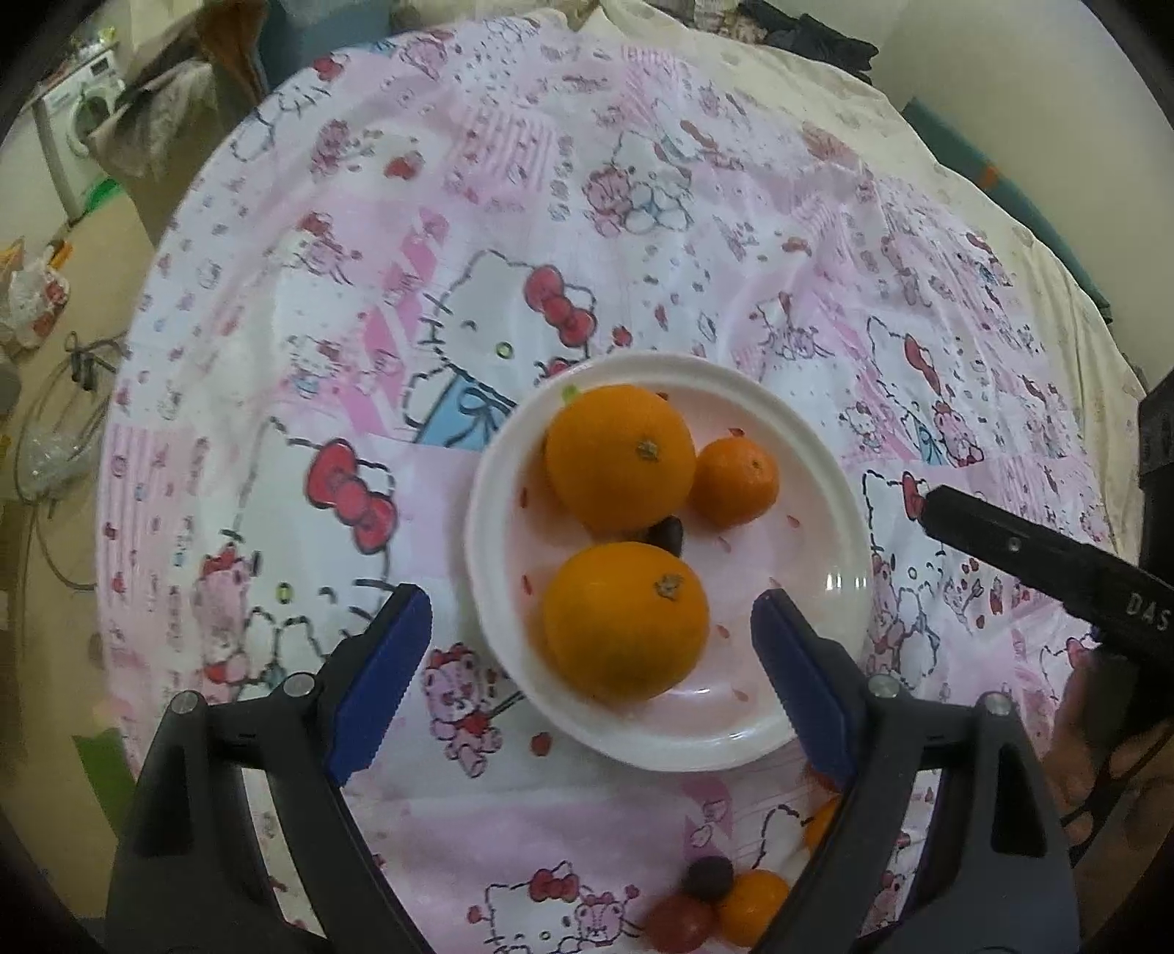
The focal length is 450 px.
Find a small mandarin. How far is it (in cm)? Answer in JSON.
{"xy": [736, 481], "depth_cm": 19.8}
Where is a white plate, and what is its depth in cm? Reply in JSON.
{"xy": [801, 557], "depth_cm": 22.0}
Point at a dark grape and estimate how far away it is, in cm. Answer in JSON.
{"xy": [670, 535], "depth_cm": 19.4}
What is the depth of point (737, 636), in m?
0.20
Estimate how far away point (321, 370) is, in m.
0.17
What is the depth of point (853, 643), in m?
0.18
